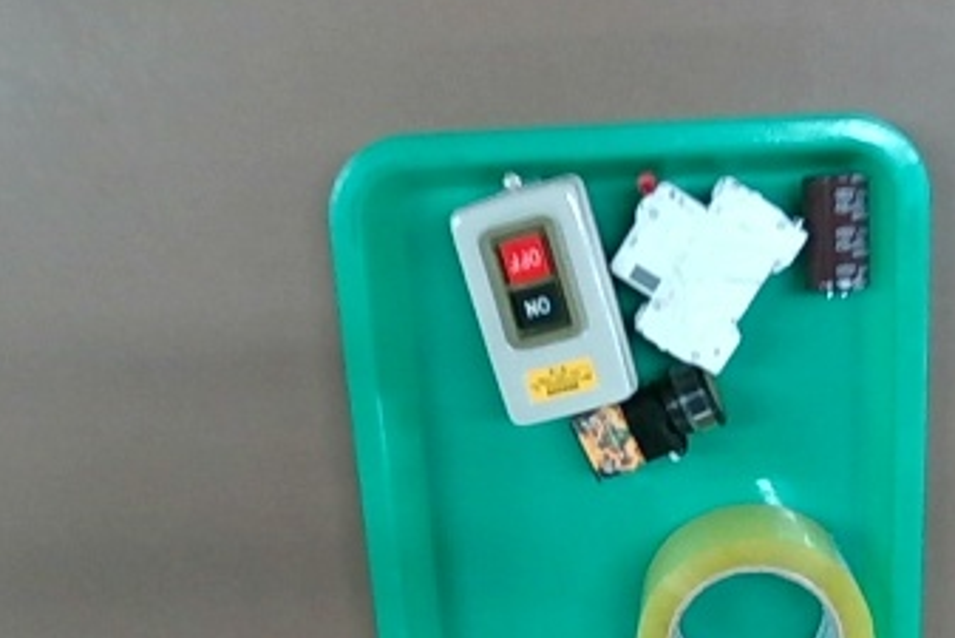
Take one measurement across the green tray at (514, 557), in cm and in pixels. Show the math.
True span ≈ 26.3 cm
Edge pixels: (360, 472), (924, 453)
Apparent span = √((924 - 360)² + (472 - 453)²) = 564 px
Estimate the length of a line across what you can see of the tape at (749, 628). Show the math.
True span ≈ 10.8 cm
Edge pixels: (639, 628), (871, 628)
Apparent span = 871 - 639 = 232 px
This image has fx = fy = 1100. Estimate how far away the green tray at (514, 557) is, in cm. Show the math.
Distance from the camera = focal length × true span / apparent span = 1100 × 26.3 / 564 = 51.3 cm
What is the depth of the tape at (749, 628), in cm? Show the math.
Distance from the camera = focal length × true span / apparent span = 1100 × 10.8 / 232 = 51.2 cm
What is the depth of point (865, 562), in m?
0.550
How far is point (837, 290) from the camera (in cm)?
49.3
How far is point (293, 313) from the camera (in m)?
0.521
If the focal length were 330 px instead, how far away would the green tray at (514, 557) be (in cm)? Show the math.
Distance from the camera = focal length × true span / apparent span = 330 × 26.3 / 564 = 15.4 cm
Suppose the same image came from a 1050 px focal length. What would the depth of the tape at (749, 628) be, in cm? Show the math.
Distance from the camera = focal length × true span / apparent span = 1050 × 10.8 / 232 = 48.9 cm
